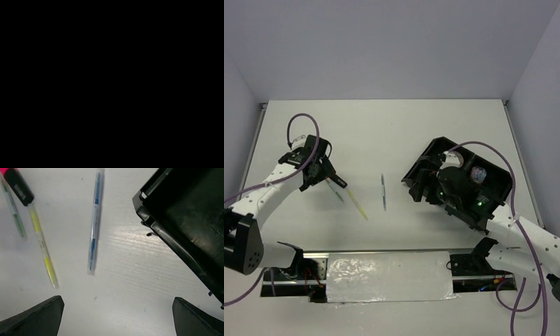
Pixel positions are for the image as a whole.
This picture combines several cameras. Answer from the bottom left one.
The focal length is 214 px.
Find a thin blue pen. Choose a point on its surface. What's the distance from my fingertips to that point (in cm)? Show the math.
Where the fingertips would meet: pixel (116, 301), depth ~ 14.9 cm
Thin blue pen: pixel (94, 221), depth ~ 30.8 cm
Forward = object depth - fingertip depth = 30.8 - 14.9 = 15.9 cm
Right of the fingertips ~ -3.8 cm
Down from the fingertips ~ -9.5 cm
Straight-line distance = sqrt(forward**2 + right**2 + down**2) = sqrt(15.9**2 + (-3.8)**2 + (-9.5)**2) = 18.9 cm
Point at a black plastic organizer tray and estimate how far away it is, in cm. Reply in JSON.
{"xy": [218, 226], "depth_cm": 23.6}
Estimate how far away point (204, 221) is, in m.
0.24
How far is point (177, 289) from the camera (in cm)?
26.1
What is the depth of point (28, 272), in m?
0.38
